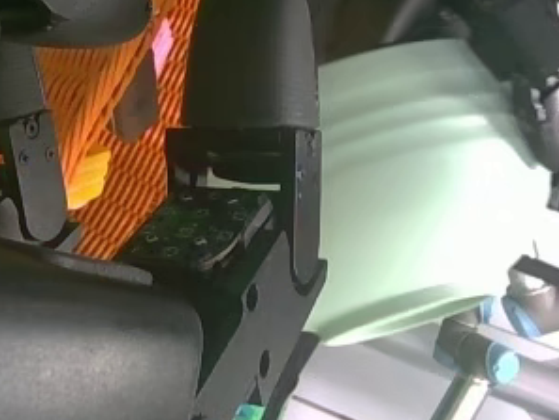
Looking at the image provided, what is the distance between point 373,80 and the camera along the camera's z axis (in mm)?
338

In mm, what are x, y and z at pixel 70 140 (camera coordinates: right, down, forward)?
(-92, -31, 314)

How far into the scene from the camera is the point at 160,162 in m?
0.490

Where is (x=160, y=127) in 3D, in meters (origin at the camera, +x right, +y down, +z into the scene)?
(-0.082, -0.057, 0.495)

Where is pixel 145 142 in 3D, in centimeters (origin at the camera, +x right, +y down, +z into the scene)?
(-9.2, -4.7, 49.6)

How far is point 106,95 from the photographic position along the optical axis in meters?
0.324

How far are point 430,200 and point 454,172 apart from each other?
17 mm

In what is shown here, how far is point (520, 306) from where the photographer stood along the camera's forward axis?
173.5 cm

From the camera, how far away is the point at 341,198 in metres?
0.319

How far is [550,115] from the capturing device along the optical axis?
1.114ft

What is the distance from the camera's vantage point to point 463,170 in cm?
32.2

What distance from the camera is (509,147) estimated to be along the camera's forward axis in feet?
1.101

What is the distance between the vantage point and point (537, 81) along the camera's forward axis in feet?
1.095
